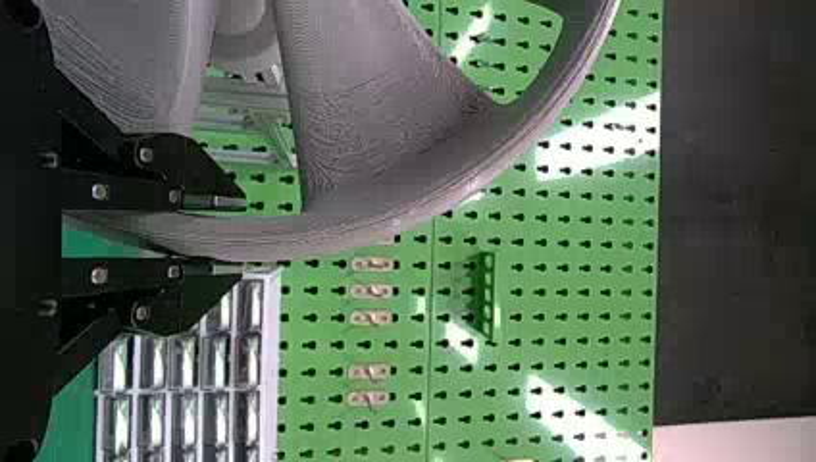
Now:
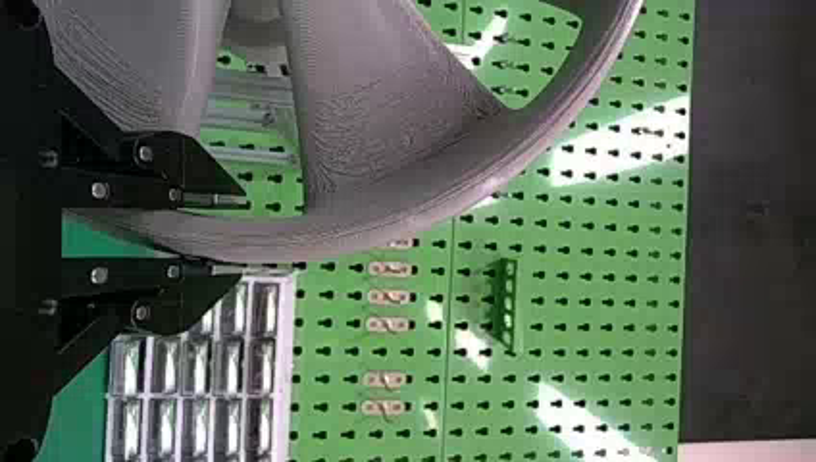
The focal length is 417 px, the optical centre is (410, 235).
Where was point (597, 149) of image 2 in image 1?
[572, 144]
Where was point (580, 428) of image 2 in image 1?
[559, 413]
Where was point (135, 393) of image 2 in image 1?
[124, 389]
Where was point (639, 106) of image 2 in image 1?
[612, 103]
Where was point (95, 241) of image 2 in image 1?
[81, 242]
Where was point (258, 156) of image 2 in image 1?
[243, 157]
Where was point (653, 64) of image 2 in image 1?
[624, 62]
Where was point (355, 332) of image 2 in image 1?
[339, 326]
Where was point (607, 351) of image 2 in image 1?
[583, 339]
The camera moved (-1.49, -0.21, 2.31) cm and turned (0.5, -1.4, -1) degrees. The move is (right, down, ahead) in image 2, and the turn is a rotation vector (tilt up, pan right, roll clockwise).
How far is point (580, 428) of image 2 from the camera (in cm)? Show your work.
Match in image 1: (559, 413)
Lens distortion: small
With the camera's turn undone = (559, 413) rotated by (-0.5, 1.4, 1) degrees = (568, 422)
Parallax in x = 568 − 580 = -12 px
Pixels from centre = 568 − 410 = 158 px
Depth = (focal length × move right − pixels from centre × move ahead) / parallax = (417 × (-1.49) − 158 × 2.31) / (-12) = (-621.33 − 364.98) / (-12) = -986.31 / (-12) = 82.2 cm
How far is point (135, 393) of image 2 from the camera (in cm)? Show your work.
Match in image 1: (124, 389)
Lens distortion: small
With the camera's turn undone = (124, 389) rotated by (-0.5, 1.4, 1) degrees = (135, 386)
Parallax in y = 386 − 393 = -7 px, too small to triangulate
Depth by eye ≈ 54.3 cm
